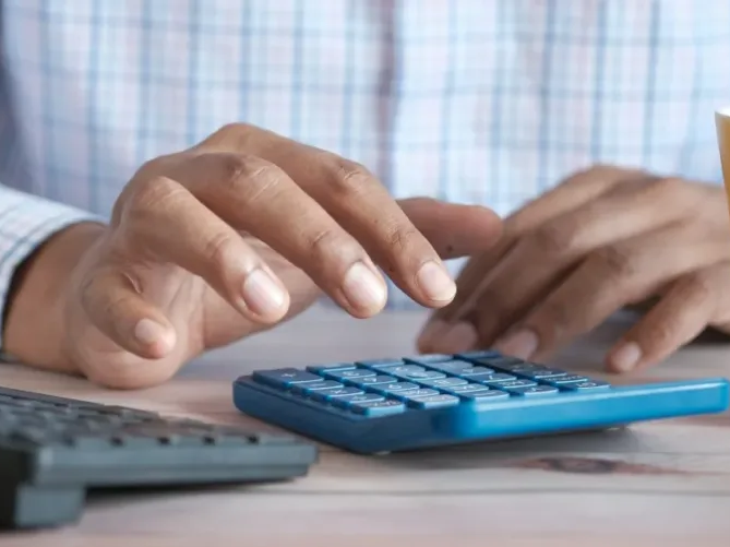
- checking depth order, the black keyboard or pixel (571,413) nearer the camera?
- Looks like the black keyboard.
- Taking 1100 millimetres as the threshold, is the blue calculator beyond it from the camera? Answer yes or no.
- no
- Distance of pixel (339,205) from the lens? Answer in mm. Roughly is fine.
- 729 millimetres, roughly.
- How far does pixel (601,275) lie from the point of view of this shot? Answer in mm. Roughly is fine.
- Around 847 millimetres.
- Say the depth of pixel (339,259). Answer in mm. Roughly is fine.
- Estimated at 694 millimetres.
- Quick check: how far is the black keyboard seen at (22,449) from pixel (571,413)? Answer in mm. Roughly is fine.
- Best guess: 179 millimetres.
